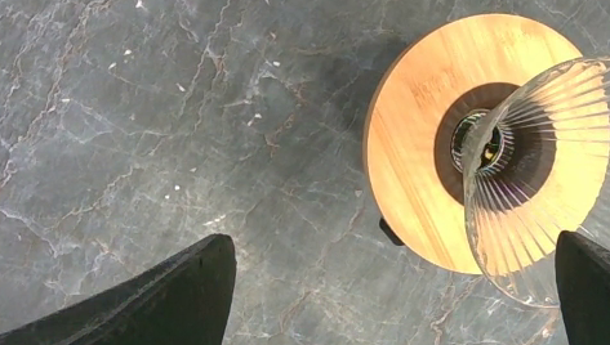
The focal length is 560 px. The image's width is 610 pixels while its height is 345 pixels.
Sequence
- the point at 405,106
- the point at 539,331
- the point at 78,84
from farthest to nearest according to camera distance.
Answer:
the point at 539,331 → the point at 78,84 → the point at 405,106

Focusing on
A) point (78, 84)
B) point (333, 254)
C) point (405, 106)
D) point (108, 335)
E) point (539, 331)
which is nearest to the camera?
point (108, 335)

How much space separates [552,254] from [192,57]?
0.217m

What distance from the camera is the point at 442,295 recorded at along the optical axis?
0.356 m

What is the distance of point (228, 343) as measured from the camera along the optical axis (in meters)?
0.349

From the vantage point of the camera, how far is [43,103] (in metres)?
0.318

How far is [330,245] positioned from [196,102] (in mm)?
114

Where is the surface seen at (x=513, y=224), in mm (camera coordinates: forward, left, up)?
(247, -97, -24)

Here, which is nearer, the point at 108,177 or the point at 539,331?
the point at 108,177

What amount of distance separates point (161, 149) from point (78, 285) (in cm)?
9.0

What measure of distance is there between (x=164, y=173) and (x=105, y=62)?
0.066 metres

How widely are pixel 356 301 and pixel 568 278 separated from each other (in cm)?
23.4

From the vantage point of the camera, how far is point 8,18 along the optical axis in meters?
0.310

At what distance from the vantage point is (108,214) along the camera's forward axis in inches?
13.00

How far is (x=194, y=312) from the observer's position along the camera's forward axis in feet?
0.404

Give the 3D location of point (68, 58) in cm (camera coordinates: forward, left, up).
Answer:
(31.5, 12.1, 6.0)

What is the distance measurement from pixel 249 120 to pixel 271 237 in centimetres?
7.0

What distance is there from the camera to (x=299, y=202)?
1.110 feet

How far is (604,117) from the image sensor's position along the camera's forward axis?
22.1 centimetres

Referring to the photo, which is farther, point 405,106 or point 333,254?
point 333,254

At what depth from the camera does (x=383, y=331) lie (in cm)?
35.6

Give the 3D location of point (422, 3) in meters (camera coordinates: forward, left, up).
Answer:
(0.324, -0.070, 0.101)
